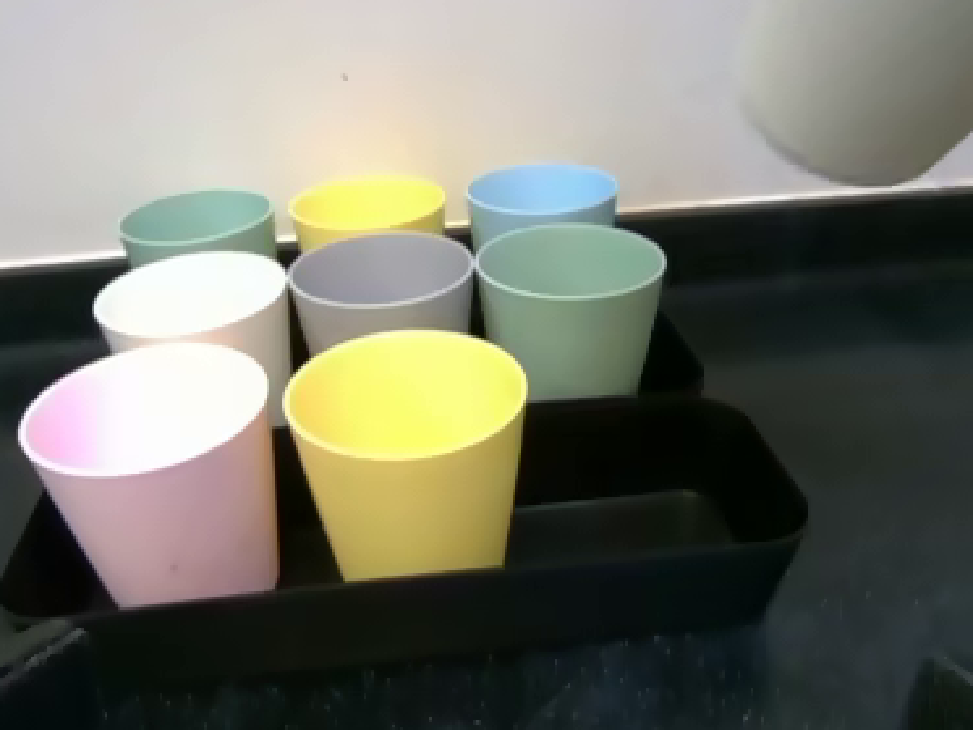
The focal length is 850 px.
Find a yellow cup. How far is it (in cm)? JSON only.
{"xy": [406, 399], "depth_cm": 29.5}
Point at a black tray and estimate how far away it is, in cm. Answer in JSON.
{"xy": [663, 508], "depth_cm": 33.6}
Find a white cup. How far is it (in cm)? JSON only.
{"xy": [202, 296], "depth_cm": 35.7}
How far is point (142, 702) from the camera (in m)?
0.28
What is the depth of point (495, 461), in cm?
24.8
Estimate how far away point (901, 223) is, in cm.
49.9
